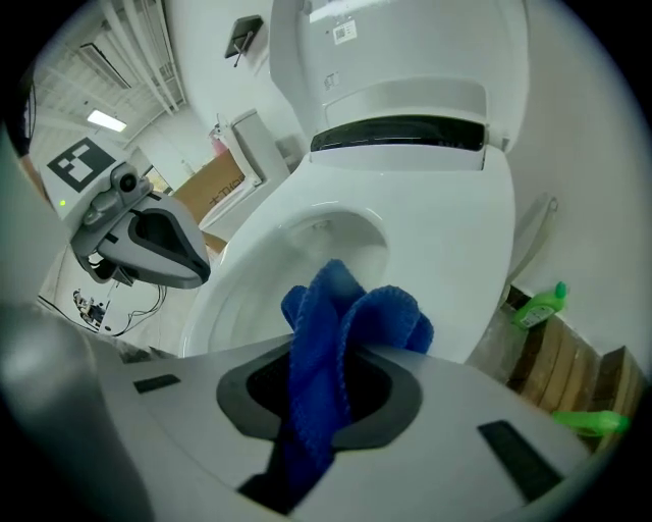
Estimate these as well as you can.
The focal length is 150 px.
1. How far is the cloth @ [327, 347] from me, looking through this camera? In metres, please. A rough figure will do. Reply in plain English.
The camera is separated from the cloth @ [327, 347] by 0.08 m.
2. distance from camera to the surface at [389, 359]? In metres, please. A rough figure will do. Reply in plain English.
The distance from the camera to the surface at [389, 359] is 0.06 m.
3. What distance is the surface at [432, 252] from the camera at? In metres, please. A rough figure will do. Reply in plain English.
The distance between the lens and the surface at [432, 252] is 0.12 m.
4. What distance separates the surface at [292, 138] from the cloth @ [327, 347]? In metres, please. A rough figure will do. Reply in plain English.
The surface at [292, 138] and the cloth @ [327, 347] sit about 0.99 m from each other.
5. Relative to the camera, is the surface at [434, 224] farther off than the surface at [292, 138]? Return a boolean.
false
6. From where this photo was taken, how far away is the surface at [304, 136]? In metres, please. A rough figure will do. Reply in plain English.
The depth at the surface at [304, 136] is 0.65 m.
7. i need the depth for the surface at [269, 343]
In metres, please. A rough figure will do. Reply in plain English.
From the viewpoint of this photo, the surface at [269, 343] is 0.09 m away.
8. Could you check if the surface at [232, 293] is closer to the camera than 0.1 m? Return a boolean.
false
